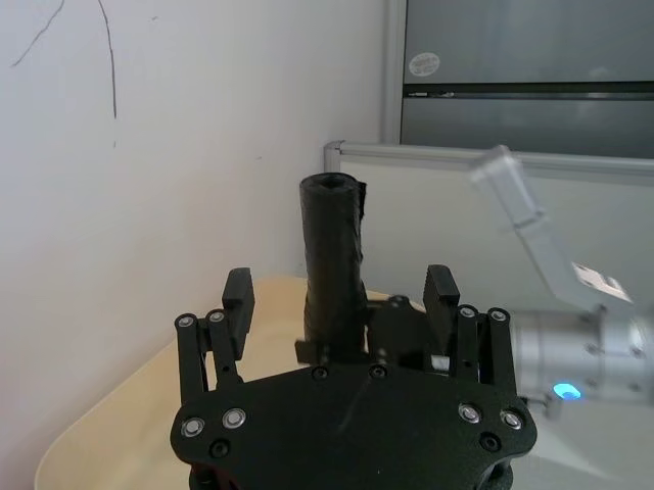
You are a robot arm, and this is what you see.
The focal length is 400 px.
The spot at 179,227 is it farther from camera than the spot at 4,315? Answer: Yes
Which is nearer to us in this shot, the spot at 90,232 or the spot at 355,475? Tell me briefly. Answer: Closer: the spot at 355,475
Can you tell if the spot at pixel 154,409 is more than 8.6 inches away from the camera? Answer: Yes
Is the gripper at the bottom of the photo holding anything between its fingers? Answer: No, its fingers are open and empty
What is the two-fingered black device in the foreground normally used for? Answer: It is used to grasp and move objects.
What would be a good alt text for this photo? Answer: A black robot gripper faces an upright dark cylinder near a pale table, with a silvery robot arm at the right.
